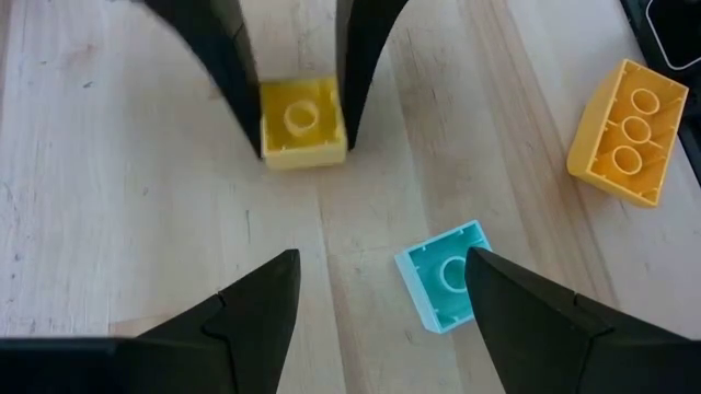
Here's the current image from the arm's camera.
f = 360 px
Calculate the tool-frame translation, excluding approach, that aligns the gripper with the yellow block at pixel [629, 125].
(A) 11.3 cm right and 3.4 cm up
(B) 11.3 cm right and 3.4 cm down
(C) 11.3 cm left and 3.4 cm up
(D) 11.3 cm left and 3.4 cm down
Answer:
A
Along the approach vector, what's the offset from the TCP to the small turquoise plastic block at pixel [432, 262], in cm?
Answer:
2.0 cm
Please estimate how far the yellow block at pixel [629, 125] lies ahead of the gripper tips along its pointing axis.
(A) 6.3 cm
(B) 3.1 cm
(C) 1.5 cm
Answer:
A
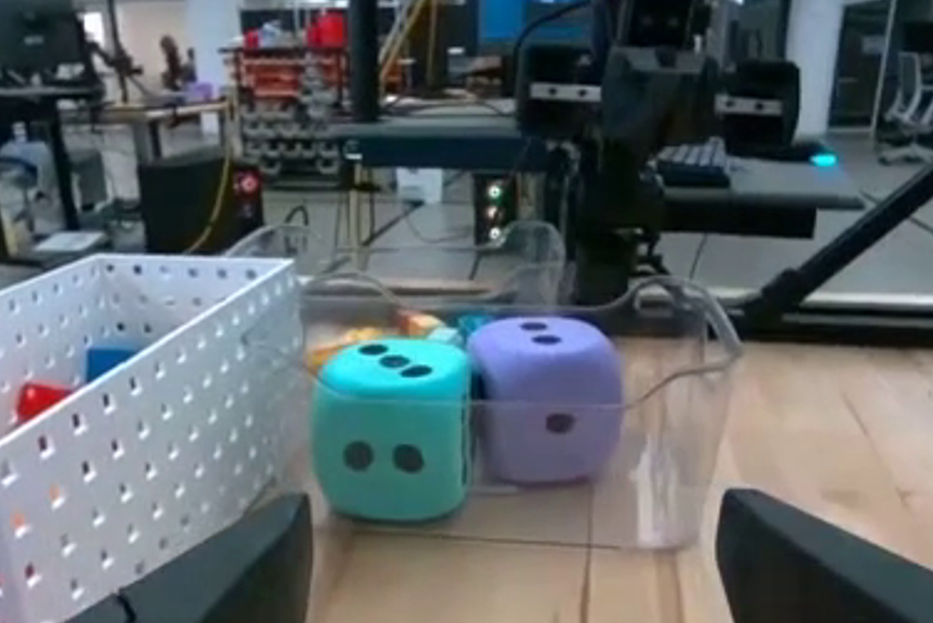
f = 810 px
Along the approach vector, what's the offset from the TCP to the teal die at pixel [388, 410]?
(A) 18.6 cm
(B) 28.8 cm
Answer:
B
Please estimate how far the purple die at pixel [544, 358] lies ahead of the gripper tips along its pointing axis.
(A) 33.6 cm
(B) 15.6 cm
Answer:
A
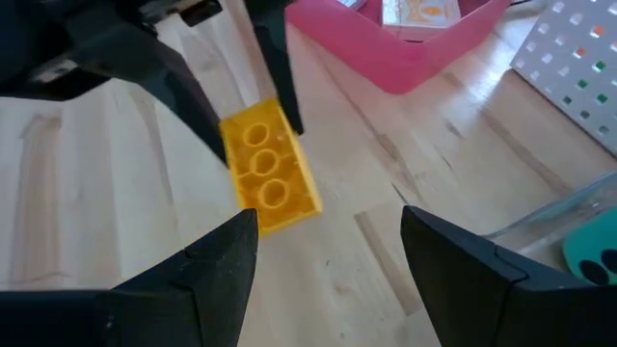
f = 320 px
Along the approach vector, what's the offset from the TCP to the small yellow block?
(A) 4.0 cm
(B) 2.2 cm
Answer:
A
